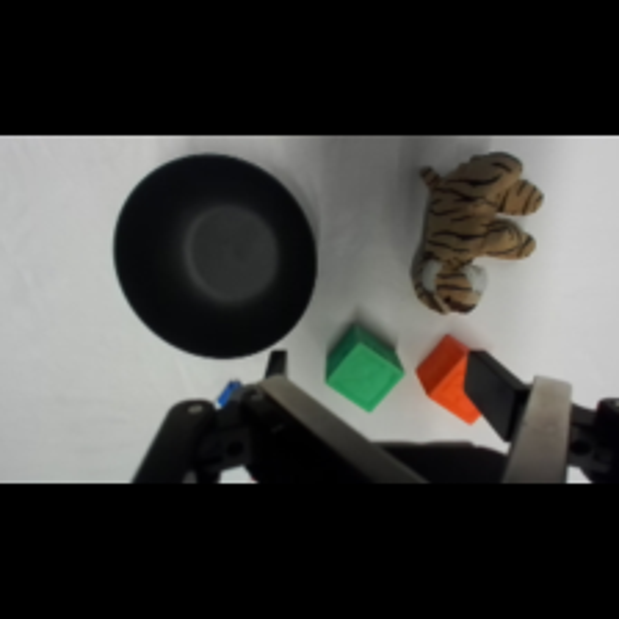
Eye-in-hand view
At which pixel can you see a bowl, and how far away, in mm?
(214, 252), 337 mm
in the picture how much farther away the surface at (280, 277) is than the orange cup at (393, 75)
Not visible
